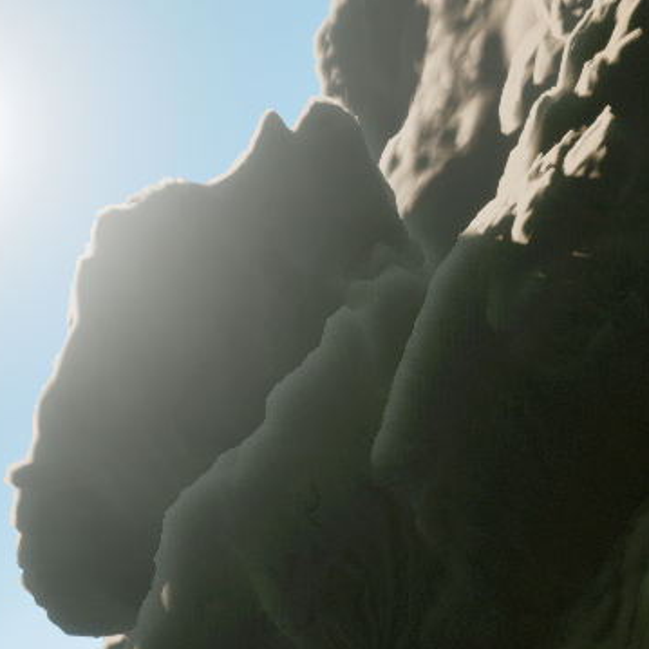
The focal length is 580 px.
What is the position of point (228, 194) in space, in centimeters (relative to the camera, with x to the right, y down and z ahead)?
(-746, -982, 4831)

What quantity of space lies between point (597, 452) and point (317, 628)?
11.7 meters

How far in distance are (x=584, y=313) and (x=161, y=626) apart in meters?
18.5

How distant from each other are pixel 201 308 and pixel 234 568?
22.9 m

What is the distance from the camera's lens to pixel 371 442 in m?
24.8

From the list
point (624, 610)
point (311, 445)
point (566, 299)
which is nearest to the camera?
point (624, 610)

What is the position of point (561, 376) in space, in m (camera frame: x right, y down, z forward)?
(7.66, 1.75, 18.34)

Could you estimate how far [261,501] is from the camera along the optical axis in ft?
73.1

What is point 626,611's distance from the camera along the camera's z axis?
45.5ft

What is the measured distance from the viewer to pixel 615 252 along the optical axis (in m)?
16.3

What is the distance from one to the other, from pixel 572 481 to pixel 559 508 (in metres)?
0.96

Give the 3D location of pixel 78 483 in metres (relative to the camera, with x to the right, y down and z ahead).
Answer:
(-19.08, 12.52, 44.39)

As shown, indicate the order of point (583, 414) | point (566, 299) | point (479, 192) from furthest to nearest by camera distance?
point (479, 192) → point (583, 414) → point (566, 299)

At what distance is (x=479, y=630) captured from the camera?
18201mm

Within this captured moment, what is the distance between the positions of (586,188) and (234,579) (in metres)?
18.6

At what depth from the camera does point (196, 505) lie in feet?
75.5

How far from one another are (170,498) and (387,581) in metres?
24.5

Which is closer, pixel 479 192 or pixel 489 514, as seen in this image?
pixel 489 514

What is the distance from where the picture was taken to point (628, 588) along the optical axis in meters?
14.5

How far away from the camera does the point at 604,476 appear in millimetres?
16935

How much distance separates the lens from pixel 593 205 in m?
17.9

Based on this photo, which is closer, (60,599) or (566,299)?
(566,299)

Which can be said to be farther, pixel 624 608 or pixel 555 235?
pixel 555 235
